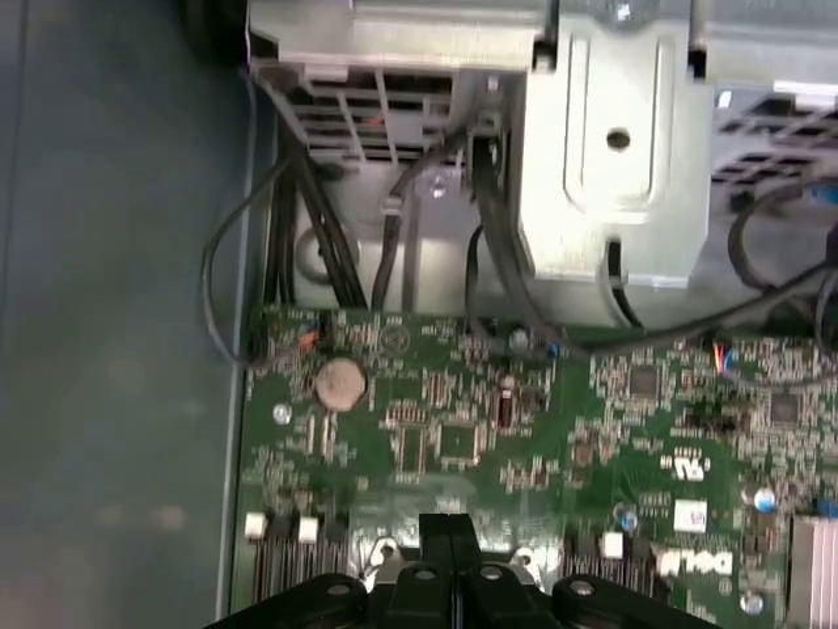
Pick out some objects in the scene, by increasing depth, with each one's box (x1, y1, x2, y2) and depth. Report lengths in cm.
- black cable: [606, 240, 644, 329], 13.0 cm
- silver metal bracket: [513, 0, 714, 286], 13.3 cm
- black cable: [471, 142, 829, 356], 14.1 cm
- black cable: [200, 159, 289, 370], 17.3 cm
- black cable: [371, 123, 471, 309], 18.2 cm
- black cable: [728, 182, 814, 322], 19.8 cm
- black cable: [814, 270, 838, 356], 20.5 cm
- silver coin cell battery: [314, 358, 367, 411], 20.6 cm
- black cable: [719, 364, 838, 393], 20.9 cm
- green circuit board: [232, 307, 838, 629], 21.0 cm

